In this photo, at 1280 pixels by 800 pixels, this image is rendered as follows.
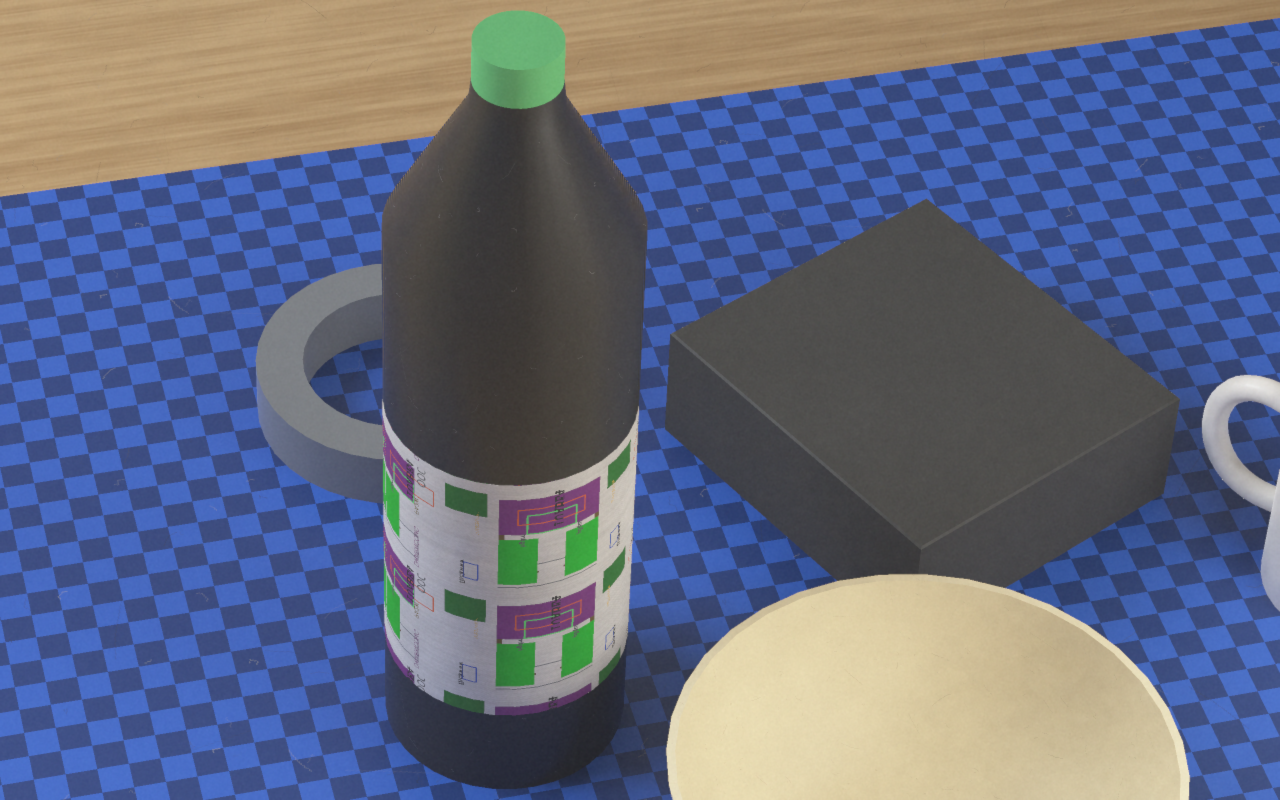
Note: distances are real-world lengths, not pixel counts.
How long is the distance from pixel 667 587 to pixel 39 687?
0.24 m

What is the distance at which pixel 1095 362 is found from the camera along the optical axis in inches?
63.26

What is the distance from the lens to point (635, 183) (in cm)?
175.3

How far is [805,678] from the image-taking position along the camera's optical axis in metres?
1.50

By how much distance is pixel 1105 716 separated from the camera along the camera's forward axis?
1481mm

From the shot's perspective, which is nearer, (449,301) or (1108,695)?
(449,301)

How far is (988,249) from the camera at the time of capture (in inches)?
65.03

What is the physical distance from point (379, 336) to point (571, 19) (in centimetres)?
119.1

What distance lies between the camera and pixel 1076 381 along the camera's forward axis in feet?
5.25

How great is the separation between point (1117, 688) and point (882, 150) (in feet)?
1.22

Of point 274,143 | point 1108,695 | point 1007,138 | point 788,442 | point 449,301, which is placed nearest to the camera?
point 449,301

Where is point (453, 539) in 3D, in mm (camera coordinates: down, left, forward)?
(48, 64, 1426)

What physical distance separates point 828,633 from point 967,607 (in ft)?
0.17

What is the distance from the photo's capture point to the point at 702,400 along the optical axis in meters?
1.61

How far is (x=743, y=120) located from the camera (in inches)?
70.29

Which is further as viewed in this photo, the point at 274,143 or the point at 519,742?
the point at 274,143

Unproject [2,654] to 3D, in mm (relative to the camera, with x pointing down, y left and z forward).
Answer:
(94, 236, 1548)
